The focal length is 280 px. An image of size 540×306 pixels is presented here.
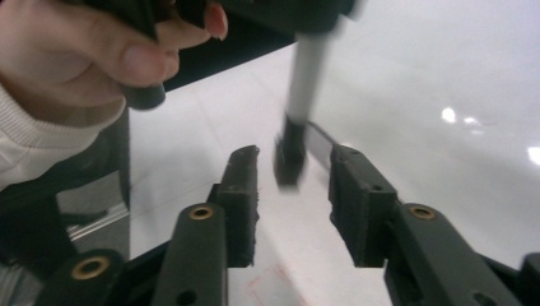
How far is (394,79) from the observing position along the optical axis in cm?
33.7

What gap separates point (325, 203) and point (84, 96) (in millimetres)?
181

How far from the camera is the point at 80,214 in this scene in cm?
126.0

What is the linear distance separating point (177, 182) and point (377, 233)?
0.804 ft

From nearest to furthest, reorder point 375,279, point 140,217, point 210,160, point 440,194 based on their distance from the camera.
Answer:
point 375,279, point 440,194, point 140,217, point 210,160

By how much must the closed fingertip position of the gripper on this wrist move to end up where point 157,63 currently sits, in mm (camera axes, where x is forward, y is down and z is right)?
(0, -43, -55)

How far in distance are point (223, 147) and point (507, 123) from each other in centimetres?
27.6

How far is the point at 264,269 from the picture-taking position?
0.195 metres

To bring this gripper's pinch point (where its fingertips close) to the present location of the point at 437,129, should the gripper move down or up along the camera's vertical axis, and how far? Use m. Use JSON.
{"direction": "up", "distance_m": 0.029}

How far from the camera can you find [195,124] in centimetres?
36.8

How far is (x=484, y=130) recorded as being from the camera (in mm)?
247

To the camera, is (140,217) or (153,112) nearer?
(140,217)

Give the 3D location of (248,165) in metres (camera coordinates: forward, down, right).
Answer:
(0.099, 0.004, -0.007)

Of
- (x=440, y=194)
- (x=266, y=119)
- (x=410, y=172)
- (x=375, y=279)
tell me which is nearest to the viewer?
(x=375, y=279)

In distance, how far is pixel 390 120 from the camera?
286 millimetres

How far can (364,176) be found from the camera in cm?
8.1

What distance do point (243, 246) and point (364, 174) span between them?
0.042 meters

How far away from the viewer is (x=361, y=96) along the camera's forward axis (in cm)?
32.8

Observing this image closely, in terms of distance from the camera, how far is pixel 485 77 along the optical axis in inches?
11.92

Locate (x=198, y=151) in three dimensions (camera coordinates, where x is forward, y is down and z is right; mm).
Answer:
(320, -2, -83)

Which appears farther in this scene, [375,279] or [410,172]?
[410,172]

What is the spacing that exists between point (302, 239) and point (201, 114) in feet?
0.799

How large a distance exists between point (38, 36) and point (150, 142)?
0.822 feet

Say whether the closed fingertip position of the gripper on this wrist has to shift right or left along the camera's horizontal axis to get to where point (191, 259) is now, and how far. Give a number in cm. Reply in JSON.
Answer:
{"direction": "left", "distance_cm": 2.5}

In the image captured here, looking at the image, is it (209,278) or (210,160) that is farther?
(210,160)

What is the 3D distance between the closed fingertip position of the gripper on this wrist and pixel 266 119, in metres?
0.229

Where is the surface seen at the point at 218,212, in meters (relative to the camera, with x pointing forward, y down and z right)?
(0.073, 0.016, -0.014)
